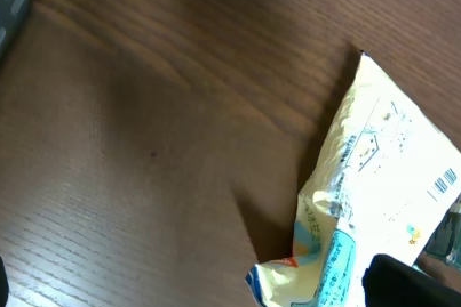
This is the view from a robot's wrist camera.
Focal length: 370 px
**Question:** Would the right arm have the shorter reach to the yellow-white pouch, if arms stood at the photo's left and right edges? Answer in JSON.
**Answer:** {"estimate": "yes"}

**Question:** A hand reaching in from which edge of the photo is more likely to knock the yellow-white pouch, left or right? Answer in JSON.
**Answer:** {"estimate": "right"}

